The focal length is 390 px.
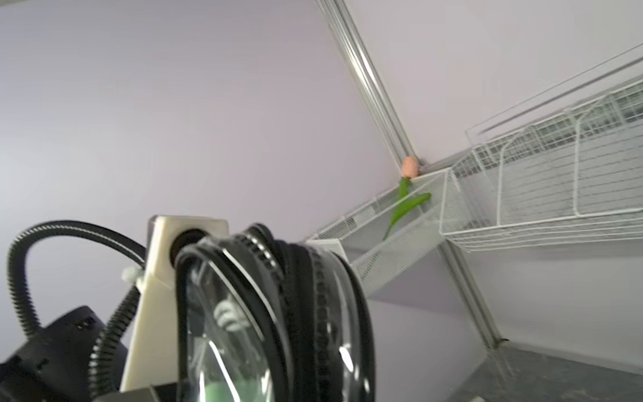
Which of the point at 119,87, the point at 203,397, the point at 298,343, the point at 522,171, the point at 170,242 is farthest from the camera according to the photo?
the point at 119,87

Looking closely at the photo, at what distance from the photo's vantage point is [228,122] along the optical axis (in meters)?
0.730

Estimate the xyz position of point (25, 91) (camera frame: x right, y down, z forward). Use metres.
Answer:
(-0.455, -0.157, 0.618)

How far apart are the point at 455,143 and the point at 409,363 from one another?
1.368ft

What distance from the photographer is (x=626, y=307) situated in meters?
0.570

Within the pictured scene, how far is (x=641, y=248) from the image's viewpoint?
1.712 ft

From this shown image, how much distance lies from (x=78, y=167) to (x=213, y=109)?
0.768 ft

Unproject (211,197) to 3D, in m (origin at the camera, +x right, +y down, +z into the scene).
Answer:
(-0.193, -0.005, 0.695)

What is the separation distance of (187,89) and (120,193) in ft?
0.686

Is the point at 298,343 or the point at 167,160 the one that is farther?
the point at 167,160

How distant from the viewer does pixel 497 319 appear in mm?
826

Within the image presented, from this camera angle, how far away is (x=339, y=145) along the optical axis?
0.808m

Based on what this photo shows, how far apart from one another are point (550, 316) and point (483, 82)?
1.387 ft

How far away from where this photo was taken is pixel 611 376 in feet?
1.907

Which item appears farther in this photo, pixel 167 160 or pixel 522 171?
pixel 167 160

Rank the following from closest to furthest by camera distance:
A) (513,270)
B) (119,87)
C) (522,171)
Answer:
(522,171)
(119,87)
(513,270)

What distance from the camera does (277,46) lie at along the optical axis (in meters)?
0.796

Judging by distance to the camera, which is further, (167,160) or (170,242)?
(167,160)

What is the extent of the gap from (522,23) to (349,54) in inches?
15.38

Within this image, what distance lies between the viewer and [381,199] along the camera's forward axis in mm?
799

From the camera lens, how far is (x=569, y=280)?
637mm

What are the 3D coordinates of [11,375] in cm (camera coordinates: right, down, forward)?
(-14.9, 7.9, 19.0)

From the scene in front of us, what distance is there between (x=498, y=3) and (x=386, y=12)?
24.6 centimetres
